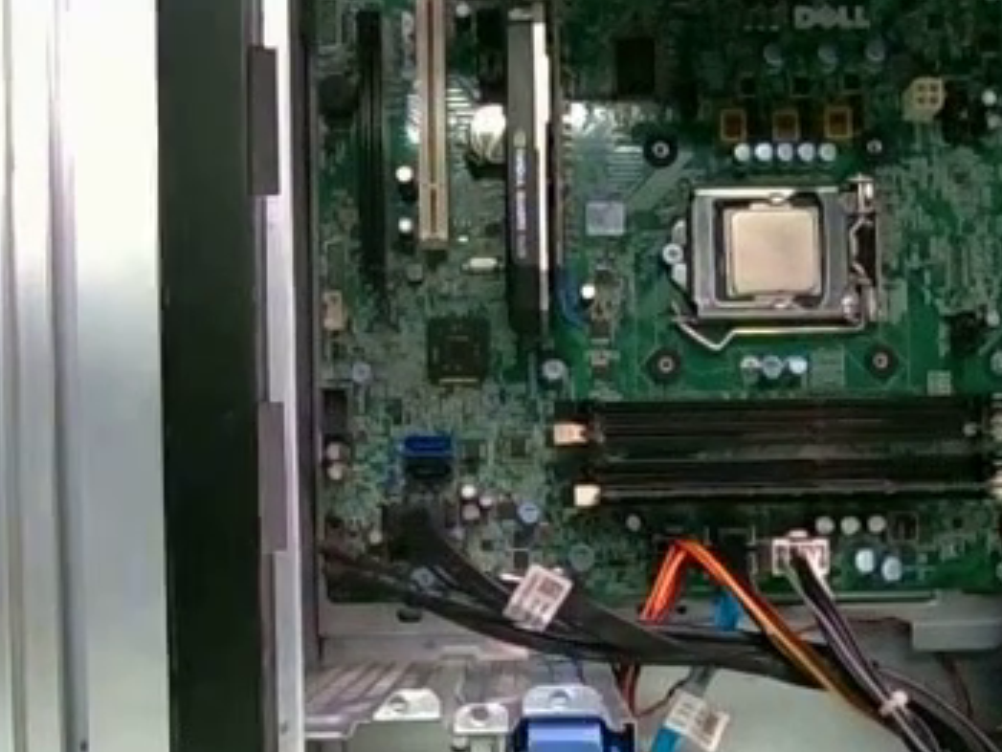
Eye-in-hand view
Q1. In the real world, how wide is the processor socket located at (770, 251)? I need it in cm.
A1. Probably around 5.2 centimeters.

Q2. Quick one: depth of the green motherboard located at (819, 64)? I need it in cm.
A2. Estimated at 39.4 centimeters.

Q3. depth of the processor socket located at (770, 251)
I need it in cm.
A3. Depth: 38.9 centimeters.

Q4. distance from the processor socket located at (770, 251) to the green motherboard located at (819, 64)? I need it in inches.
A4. Looks like 2.7 inches.

